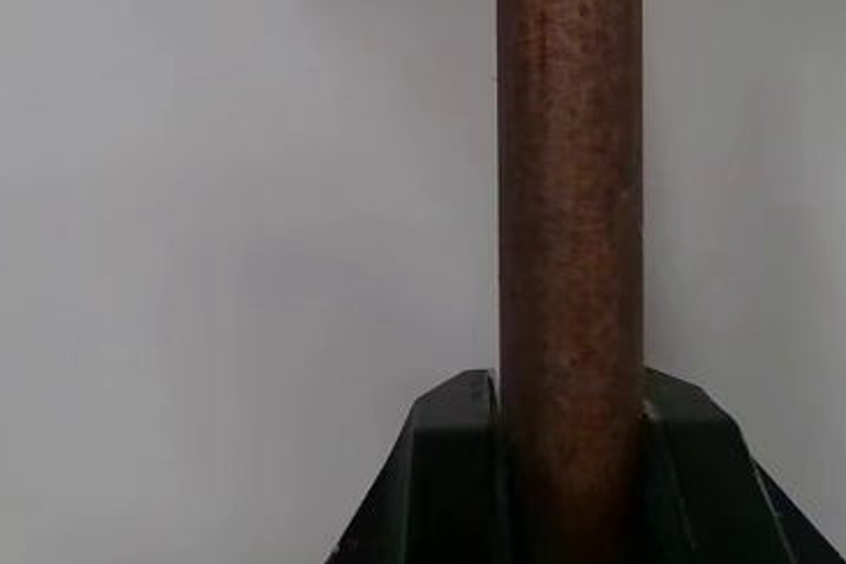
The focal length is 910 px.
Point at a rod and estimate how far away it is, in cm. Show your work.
Pixel: (567, 105)
Edges: (500, 312), (643, 311)
Size in pixels = √((643 − 500)² + (312 − 311)²) = 143 px
Physical size ≈ 1.2 cm
Distance = focal length × physical size / size in pixels = 910 × 1.2 / 143 = 7.6 cm
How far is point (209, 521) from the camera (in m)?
0.11
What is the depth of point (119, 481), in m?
0.11
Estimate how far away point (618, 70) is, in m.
0.07
